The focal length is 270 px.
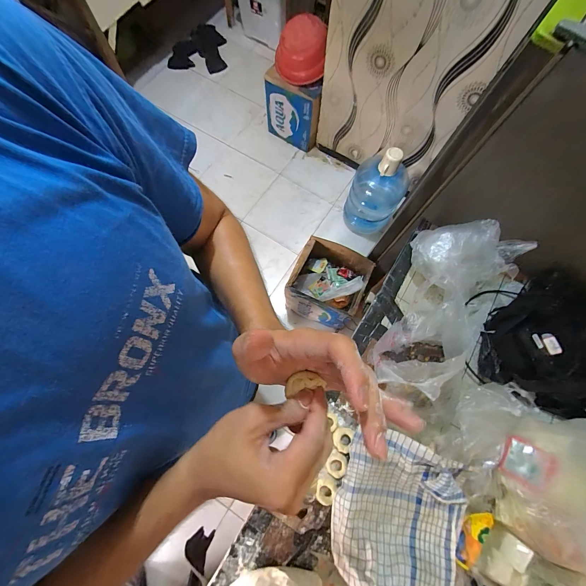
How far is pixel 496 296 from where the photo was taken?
0.716 m

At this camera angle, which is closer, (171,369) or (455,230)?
(171,369)

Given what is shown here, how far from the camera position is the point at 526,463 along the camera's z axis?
0.547 m

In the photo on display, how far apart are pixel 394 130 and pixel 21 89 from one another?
5.016ft

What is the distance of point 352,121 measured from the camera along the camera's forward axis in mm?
1464

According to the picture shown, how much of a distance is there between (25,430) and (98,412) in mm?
45

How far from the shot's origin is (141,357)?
211mm

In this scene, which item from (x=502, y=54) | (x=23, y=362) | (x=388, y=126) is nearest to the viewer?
(x=23, y=362)

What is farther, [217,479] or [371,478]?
[371,478]

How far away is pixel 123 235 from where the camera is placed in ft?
0.622

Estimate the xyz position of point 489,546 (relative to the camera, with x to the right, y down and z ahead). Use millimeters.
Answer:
(396, 512, 552)

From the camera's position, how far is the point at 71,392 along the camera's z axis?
16.3cm

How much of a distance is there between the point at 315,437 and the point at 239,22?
2886mm

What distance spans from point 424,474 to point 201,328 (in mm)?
509

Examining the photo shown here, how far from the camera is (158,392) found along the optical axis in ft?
0.776

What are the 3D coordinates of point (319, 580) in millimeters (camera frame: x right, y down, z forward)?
(52, 565, 539)

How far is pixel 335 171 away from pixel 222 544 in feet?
6.426

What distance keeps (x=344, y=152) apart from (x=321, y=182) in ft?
0.690

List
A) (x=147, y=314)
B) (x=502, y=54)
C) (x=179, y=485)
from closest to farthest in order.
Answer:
(x=147, y=314) < (x=179, y=485) < (x=502, y=54)

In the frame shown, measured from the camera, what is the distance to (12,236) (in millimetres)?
139

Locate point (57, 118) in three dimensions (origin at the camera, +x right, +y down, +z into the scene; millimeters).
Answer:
(-140, -104, 163)

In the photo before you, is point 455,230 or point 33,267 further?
point 455,230

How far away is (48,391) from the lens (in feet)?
0.498
